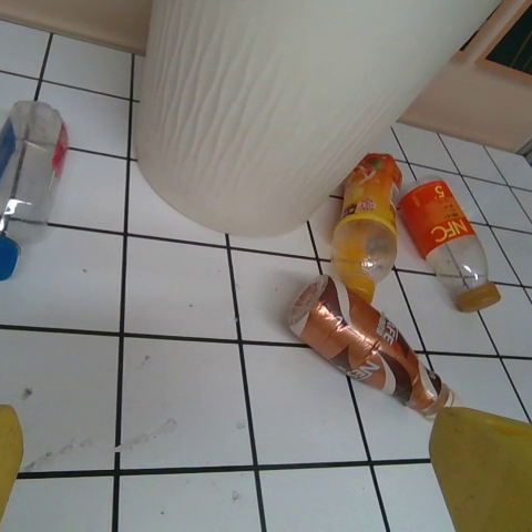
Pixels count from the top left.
Prompt: The orange bottle @ column 443, row 237 or the crumpled brown bottle @ column 366, row 349: which one is nearer the camera?
Response: crumpled brown bottle

Prompt: The yellow bottle @ column 365, row 227 or the bin @ column 277, row 100: which one is nearer the camera?
Response: bin

Prompt: Longest side of the orange bottle @ column 443, row 237 — how long? In cm, please.
Response: 15.4

Prompt: Report the point-to-point distance between the orange bottle @ column 443, row 237 and the crumpled brown bottle @ column 366, row 349. In cm, please.
Response: 20.9

